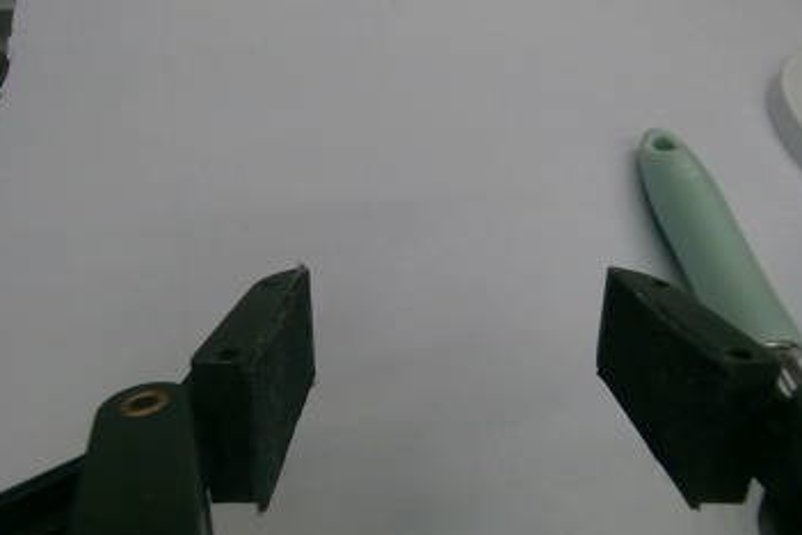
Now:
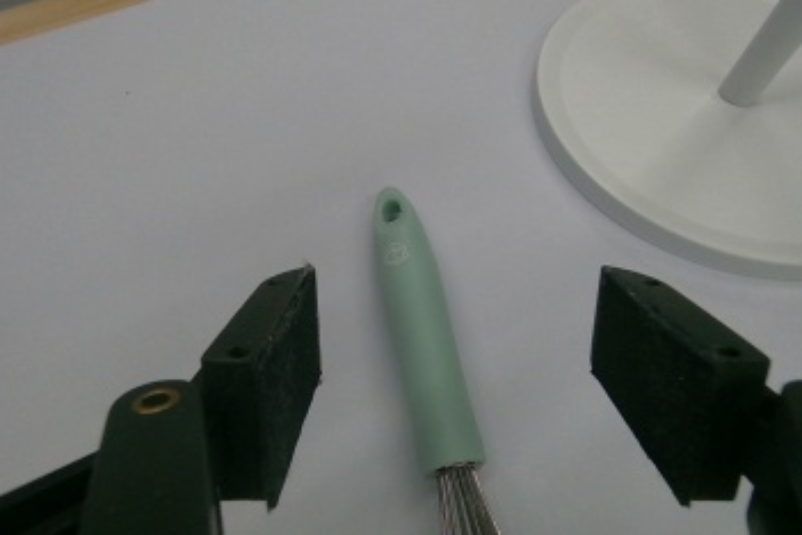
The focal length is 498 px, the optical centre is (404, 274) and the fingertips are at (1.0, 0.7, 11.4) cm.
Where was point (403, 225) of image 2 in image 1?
[680, 155]
